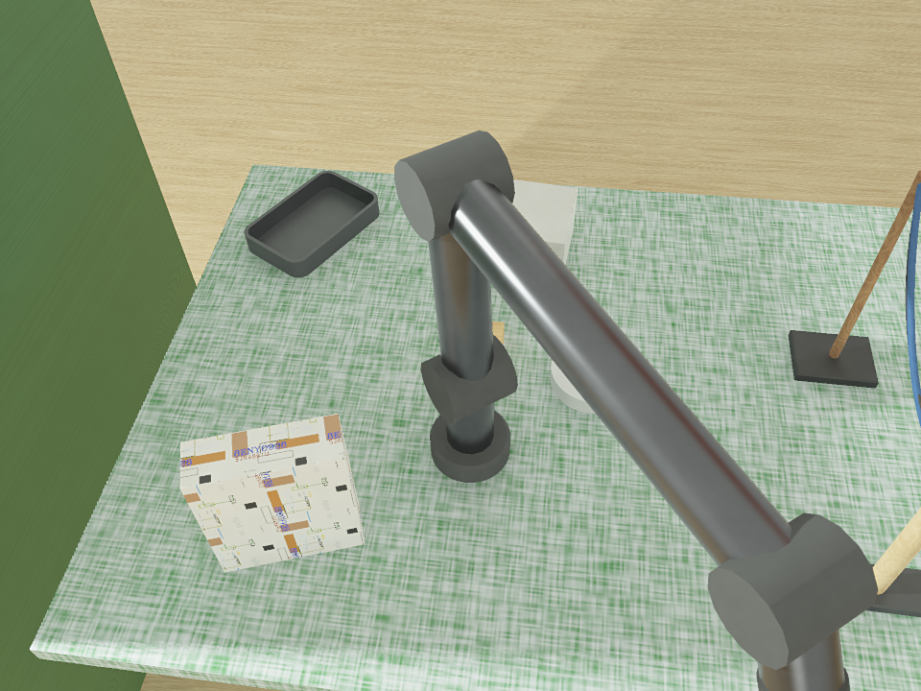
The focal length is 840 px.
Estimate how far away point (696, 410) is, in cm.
107.5
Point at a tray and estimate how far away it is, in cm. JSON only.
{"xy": [312, 224], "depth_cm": 131.4}
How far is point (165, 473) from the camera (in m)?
1.03
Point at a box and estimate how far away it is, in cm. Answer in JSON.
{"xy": [272, 492], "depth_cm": 84.4}
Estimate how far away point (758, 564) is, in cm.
55.9
